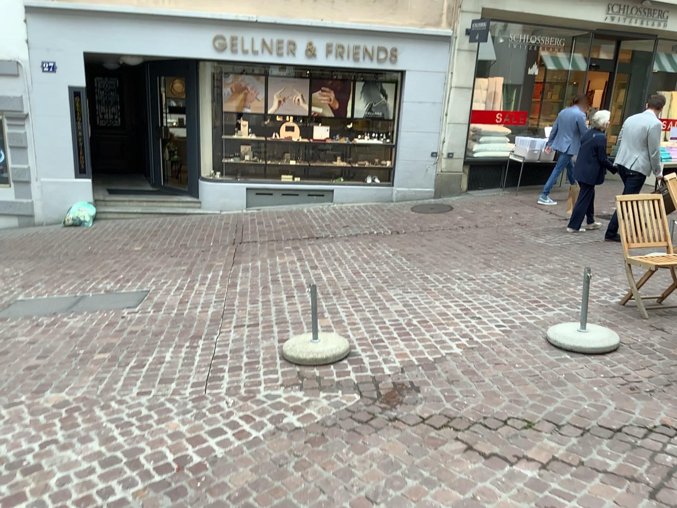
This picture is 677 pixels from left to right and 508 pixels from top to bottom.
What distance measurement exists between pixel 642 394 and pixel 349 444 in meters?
1.68

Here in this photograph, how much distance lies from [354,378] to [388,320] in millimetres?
1028

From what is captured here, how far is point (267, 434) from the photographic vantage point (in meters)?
2.83

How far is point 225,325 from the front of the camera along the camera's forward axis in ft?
14.6

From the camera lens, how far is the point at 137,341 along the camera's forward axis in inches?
166

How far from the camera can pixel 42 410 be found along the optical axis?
3.17 meters

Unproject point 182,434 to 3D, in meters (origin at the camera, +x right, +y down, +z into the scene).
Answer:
(-0.76, 0.91, 2.86)

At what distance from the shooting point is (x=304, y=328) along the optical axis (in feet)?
14.0

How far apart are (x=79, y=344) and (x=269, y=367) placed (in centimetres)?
161

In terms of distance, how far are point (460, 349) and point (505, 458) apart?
1266mm

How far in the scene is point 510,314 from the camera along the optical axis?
4414mm

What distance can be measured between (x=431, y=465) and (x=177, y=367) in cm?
188

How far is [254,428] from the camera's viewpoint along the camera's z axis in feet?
9.47

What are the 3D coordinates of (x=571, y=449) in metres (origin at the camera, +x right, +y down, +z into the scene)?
(1.10, 0.90, 2.61)

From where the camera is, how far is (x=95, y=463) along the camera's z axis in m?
2.62

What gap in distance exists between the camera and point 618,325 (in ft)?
13.6

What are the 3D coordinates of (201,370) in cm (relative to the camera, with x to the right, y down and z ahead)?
(-85, 75, 363)

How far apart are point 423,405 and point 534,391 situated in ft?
2.14
